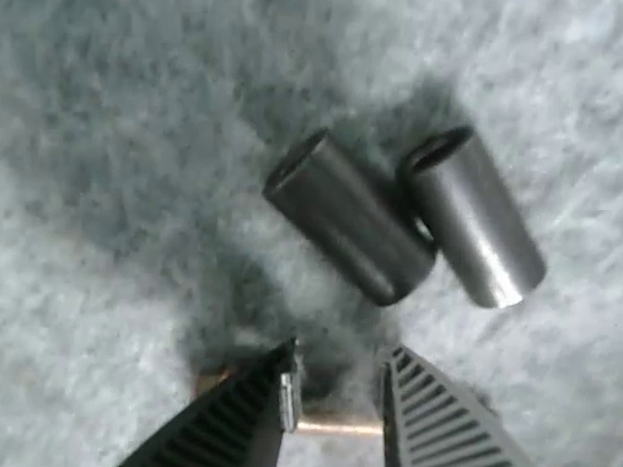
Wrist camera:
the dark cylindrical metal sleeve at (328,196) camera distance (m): 0.11
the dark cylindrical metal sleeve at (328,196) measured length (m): 0.04
